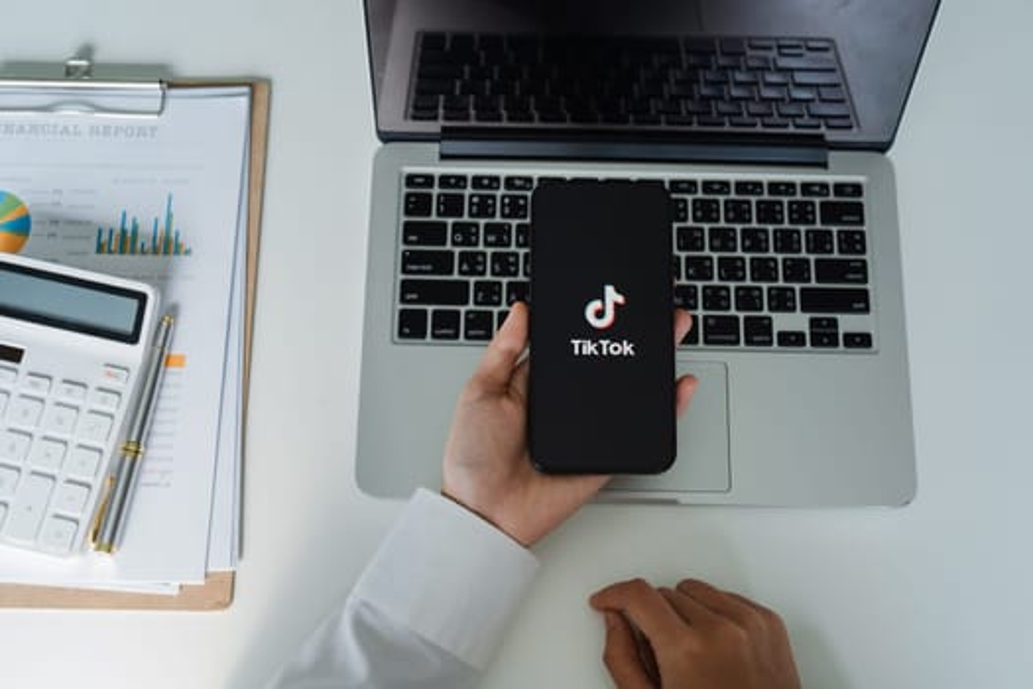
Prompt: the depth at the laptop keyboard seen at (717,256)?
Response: 83.0 cm

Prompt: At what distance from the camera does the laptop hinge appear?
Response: 84.6 cm

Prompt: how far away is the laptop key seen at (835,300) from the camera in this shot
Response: 82.2 cm

